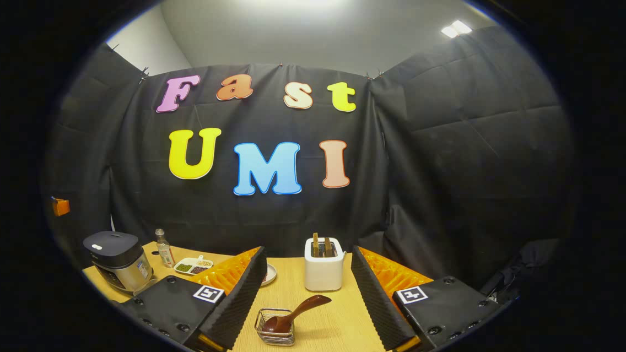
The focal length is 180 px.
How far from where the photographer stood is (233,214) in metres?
0.874

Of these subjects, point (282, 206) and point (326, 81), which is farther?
point (326, 81)

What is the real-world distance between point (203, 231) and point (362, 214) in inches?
37.37

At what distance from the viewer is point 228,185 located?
885mm

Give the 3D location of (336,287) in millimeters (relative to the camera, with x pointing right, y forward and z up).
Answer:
(76, 459, -406)

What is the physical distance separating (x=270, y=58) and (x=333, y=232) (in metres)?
2.752

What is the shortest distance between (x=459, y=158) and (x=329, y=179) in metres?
0.731

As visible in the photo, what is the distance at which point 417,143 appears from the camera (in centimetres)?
83.8

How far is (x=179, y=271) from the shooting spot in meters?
0.454

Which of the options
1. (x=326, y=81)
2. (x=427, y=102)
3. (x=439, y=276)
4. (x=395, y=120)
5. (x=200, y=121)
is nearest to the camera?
(x=439, y=276)

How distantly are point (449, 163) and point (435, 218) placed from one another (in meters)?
0.306

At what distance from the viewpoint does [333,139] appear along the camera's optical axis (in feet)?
3.615

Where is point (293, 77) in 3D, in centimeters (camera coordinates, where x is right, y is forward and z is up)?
(-14.0, 110.3, 81.2)

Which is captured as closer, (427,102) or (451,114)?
(451,114)

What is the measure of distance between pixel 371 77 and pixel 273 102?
3.513 ft

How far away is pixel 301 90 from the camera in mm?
1098

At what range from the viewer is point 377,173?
1.065 m

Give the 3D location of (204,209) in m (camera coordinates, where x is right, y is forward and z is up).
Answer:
(-0.592, 0.823, -0.209)

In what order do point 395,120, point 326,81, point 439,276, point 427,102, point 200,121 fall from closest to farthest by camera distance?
1. point 439,276
2. point 427,102
3. point 200,121
4. point 395,120
5. point 326,81

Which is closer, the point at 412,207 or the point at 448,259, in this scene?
the point at 448,259

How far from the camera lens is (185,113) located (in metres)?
0.839

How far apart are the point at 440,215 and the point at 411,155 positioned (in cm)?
40.9

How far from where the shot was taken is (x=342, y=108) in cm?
117.0
